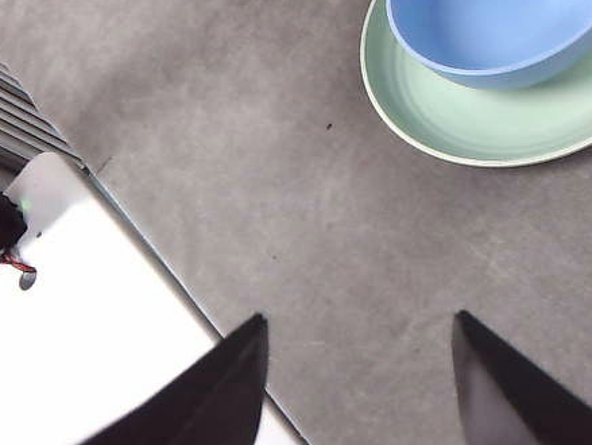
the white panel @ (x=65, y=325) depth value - 48.8 centimetres.
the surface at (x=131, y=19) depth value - 57.9 centimetres.
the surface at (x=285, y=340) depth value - 38.6 centimetres.
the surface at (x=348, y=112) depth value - 41.9 centimetres.
